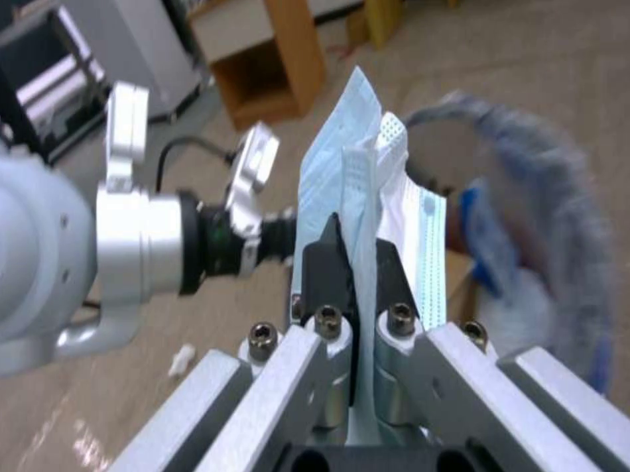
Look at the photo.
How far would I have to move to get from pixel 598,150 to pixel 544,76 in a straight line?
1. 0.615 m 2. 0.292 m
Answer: 2
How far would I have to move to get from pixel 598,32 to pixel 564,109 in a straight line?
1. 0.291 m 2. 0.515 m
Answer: 1
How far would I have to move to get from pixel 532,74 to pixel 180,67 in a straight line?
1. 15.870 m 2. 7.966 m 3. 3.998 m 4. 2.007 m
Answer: 4
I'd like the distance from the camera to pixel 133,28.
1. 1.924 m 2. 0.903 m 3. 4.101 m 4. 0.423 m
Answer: 1
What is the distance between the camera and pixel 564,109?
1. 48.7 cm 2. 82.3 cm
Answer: 2
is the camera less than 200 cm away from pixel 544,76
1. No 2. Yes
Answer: 2
